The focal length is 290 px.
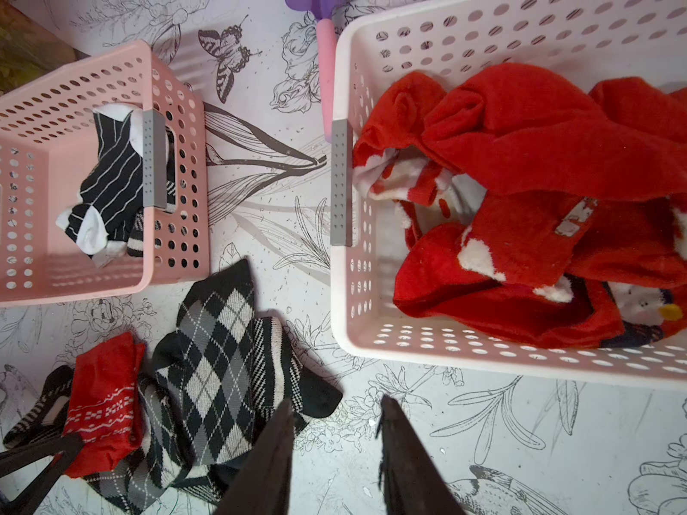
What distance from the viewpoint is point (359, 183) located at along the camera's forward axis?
204 mm

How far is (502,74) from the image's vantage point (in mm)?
169

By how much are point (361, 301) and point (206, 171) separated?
232 mm

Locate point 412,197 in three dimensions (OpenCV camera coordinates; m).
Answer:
(0.045, -0.037, 0.189)

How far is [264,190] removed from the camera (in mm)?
301

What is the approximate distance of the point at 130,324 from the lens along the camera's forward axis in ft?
1.126

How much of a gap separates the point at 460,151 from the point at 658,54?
0.178 meters

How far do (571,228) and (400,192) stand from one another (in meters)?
0.099

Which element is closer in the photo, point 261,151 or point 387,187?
point 387,187

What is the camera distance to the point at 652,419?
0.209 metres

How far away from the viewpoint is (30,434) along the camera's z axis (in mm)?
296

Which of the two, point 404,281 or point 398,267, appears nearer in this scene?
point 404,281

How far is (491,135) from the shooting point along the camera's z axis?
0.527 feet

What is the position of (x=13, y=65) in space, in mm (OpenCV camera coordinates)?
(-390, -211, 326)

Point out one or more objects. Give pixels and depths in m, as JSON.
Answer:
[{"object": "white perforated plastic basket", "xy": [346, 304], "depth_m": 0.184}]

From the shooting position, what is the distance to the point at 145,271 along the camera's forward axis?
23.1cm

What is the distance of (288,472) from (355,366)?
0.614 ft

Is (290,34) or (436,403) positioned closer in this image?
(436,403)
